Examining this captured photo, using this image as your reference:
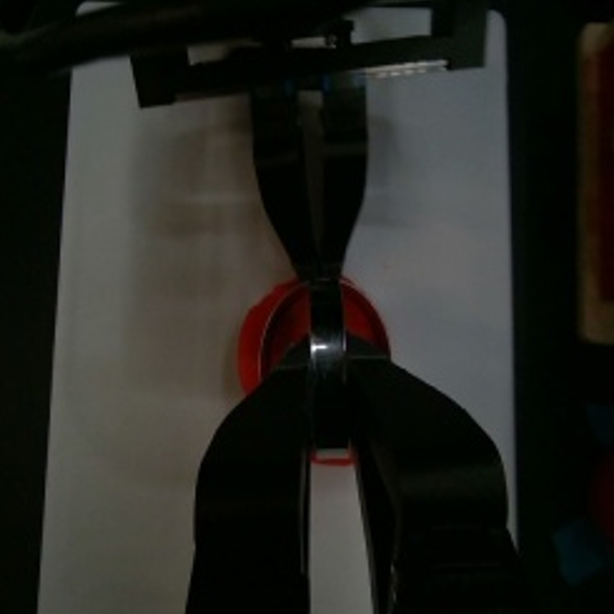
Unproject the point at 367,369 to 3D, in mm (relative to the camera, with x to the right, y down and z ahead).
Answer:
(17, 13, 109)

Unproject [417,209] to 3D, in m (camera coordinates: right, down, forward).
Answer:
(0.070, -0.047, 0.251)

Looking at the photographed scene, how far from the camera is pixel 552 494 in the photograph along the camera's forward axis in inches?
9.17

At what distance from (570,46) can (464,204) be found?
112 millimetres

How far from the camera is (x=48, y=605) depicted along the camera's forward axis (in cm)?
22.8

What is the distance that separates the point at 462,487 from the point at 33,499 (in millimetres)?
263

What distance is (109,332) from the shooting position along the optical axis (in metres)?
0.244

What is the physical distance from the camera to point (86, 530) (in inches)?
9.12

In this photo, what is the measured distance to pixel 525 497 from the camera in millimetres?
233

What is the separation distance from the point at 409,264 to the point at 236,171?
11.9cm

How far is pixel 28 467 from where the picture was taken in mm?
238

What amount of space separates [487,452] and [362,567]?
0.182 metres

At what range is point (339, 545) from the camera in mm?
230

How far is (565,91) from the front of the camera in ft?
0.852

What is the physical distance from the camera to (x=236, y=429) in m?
0.084

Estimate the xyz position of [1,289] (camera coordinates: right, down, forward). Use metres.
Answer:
(-0.197, -0.009, 0.249)

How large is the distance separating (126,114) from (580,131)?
29.9cm

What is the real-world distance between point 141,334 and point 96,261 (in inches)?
1.86
